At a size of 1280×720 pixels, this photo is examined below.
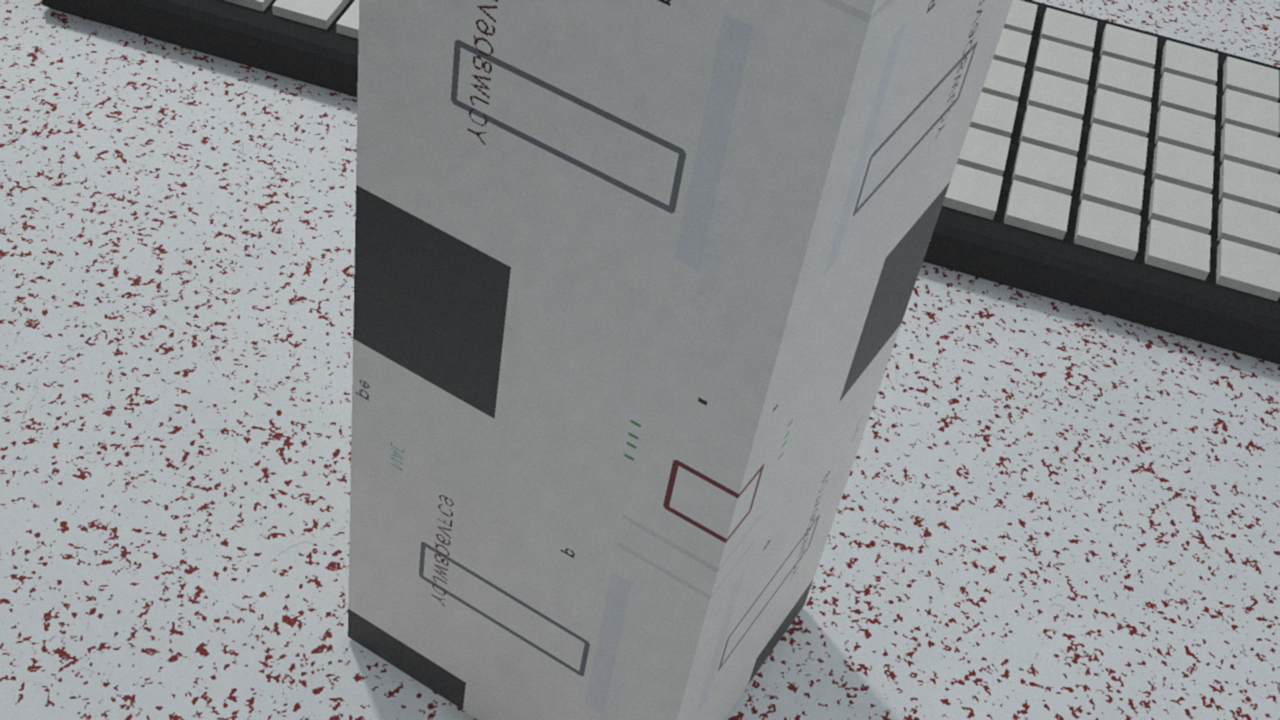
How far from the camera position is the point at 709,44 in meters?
0.19

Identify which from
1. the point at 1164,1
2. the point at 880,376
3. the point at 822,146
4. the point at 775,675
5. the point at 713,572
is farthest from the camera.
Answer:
the point at 1164,1

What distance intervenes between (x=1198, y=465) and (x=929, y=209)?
0.551ft

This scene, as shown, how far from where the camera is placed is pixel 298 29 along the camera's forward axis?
44.8 centimetres

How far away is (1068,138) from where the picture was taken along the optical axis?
456 mm

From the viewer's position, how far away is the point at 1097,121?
1.529ft

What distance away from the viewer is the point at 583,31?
203 millimetres

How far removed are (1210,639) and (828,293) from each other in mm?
178

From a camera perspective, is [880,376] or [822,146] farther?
[880,376]

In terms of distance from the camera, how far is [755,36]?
18.9cm

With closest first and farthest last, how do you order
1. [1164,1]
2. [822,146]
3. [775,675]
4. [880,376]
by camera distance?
[822,146], [880,376], [775,675], [1164,1]

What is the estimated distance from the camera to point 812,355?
9.28 inches

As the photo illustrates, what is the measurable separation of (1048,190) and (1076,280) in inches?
1.14

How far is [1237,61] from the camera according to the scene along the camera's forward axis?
1.636 ft

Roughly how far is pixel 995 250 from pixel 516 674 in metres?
0.19

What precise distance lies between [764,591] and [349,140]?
0.668 ft

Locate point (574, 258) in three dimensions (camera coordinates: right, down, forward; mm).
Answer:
(-9, -14, 227)

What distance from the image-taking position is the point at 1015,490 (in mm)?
380

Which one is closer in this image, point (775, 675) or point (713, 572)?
point (713, 572)

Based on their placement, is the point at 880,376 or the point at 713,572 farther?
the point at 880,376

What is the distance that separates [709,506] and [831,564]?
4.76 inches

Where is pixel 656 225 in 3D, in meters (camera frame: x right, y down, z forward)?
(0.002, -0.018, 0.215)

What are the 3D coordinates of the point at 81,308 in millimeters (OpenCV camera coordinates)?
(-131, -12, 380)
